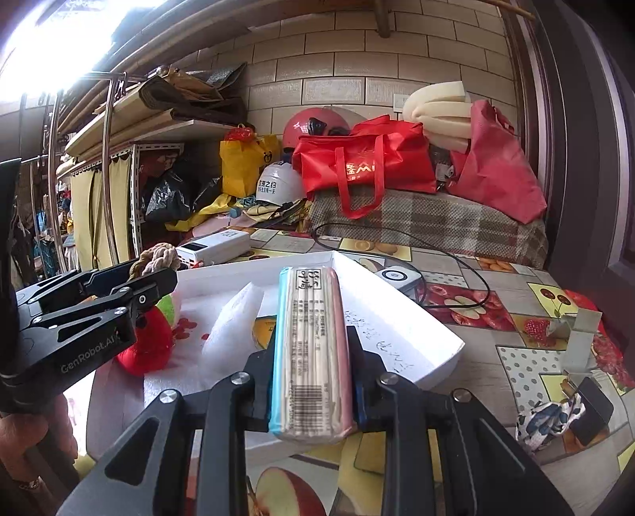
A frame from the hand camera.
From the viewpoint of this photo, the red plush toy at 151,345 is 16 cm away.
From where the picture was taken, the long blue-and-pink tissue pack at 310,318 is about 9 cm away.
The distance of the long blue-and-pink tissue pack at 310,318 from the spot at pixel 112,305 is about 11 cm.
The segment joining the spot at pixel 480,167 and the red plush toy at 151,345 has a length of 73 cm.
The depth of the spot at pixel 112,305 is 10 cm.
Relative to the camera, the spot at pixel 376,335 sits at a depth of 25 cm.
